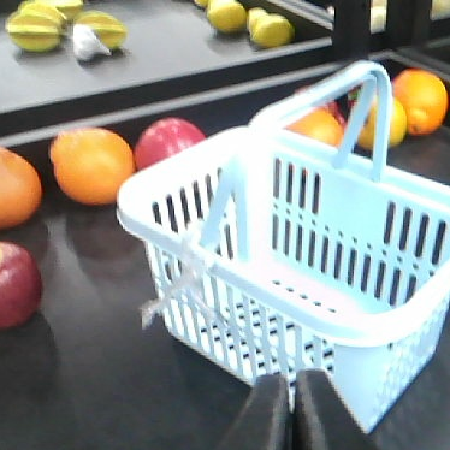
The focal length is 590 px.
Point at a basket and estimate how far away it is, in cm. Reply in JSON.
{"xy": [301, 253], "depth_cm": 63.4}
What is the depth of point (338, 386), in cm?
44.5
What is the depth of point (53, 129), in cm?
77.2
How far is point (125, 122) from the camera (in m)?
0.81
